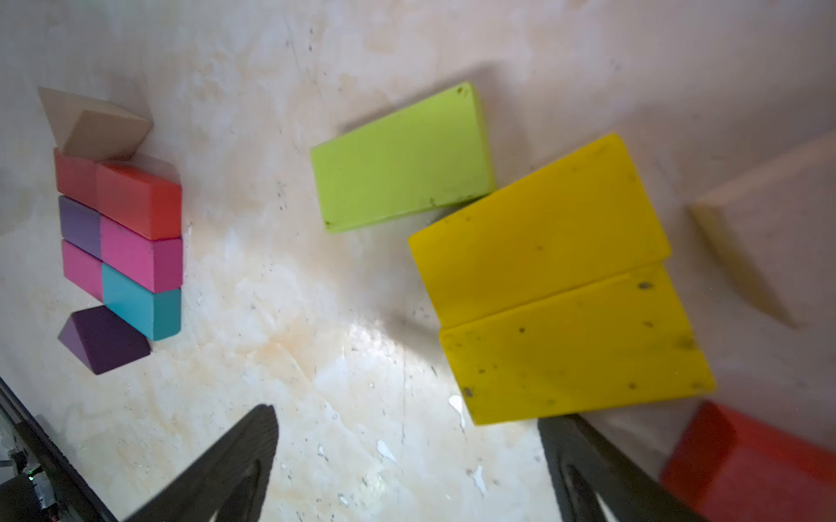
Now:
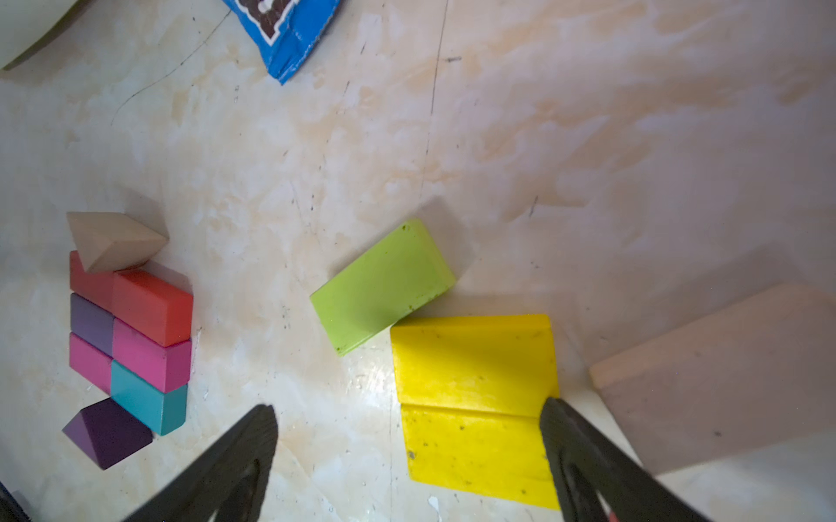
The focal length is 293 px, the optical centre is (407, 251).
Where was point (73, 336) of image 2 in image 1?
[65, 243]
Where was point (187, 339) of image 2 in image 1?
[177, 237]
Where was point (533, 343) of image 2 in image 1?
[615, 154]
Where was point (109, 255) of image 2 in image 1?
[83, 130]
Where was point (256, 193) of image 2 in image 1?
[244, 43]
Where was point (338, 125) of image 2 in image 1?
out of view
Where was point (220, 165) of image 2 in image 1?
[204, 16]
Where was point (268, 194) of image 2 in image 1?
[258, 40]
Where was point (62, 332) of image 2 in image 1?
[60, 248]
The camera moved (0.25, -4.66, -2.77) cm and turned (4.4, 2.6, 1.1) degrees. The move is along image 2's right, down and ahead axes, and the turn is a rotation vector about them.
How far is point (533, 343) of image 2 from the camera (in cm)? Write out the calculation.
In image 1: (615, 154)
Lens distortion: small
Without the rotation = (615, 154) rotated by (-4.4, -2.6, -1.1) degrees = (590, 177)
Disparity in y = 177 - 343 = -166 px
Pixels from centre = 177 - 251 = -74 px
Depth = (focal length · move down - pixels from centre · move ahead) / disparity = (293 · (-4.66) - (-74) · (-2.77)) / (-166) = (-1365.38 - 204.98) / (-166) = -1570.36 / (-166) = 9.5 cm
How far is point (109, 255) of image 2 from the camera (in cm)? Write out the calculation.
In image 1: (83, 130)
Lens distortion: small, but non-square pixels can throw off triangulation
Depth by eye ≈ 17.8 cm
